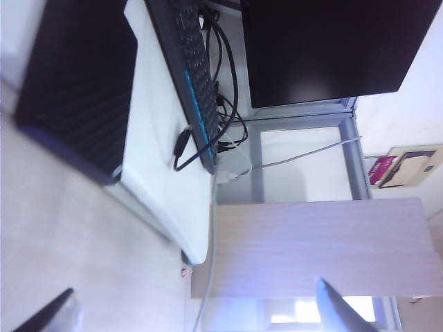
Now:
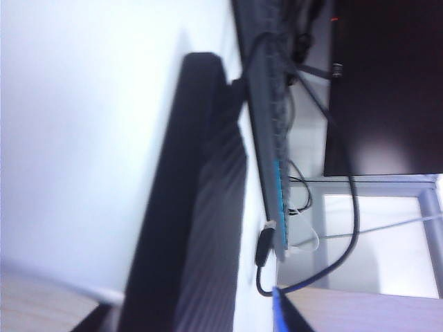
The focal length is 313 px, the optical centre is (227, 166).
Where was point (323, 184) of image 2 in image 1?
[259, 122]
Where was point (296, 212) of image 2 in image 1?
[234, 146]
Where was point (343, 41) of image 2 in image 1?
out of view
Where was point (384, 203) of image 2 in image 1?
[311, 134]
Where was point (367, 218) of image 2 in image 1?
[296, 147]
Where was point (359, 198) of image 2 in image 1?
[290, 131]
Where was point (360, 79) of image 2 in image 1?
[265, 8]
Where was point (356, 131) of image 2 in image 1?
[271, 60]
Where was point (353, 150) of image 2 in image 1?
[272, 80]
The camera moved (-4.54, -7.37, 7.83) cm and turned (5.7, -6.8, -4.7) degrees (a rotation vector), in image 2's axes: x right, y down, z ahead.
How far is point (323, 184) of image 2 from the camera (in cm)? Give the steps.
In image 1: (259, 122)
Lens distortion: small
Without the rotation = (259, 122) rotated by (-5.7, 6.8, 4.7) degrees = (299, 157)
Shift in y = 157 - 184 = -27 px
Pixels from centre = 157 - 166 = -9 px
Depth = (focal length · move down - pixels from centre · move ahead) / shift = (313 · (-7.37) - (-9) · 7.83) / (-27) = (-2306.81 - (-70.47)) / (-27) = -2236.34 / (-27) = 82.8 cm
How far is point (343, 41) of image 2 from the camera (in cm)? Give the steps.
In image 1: out of view, so can't triangulate
Depth by eye ≈ 40.0 cm
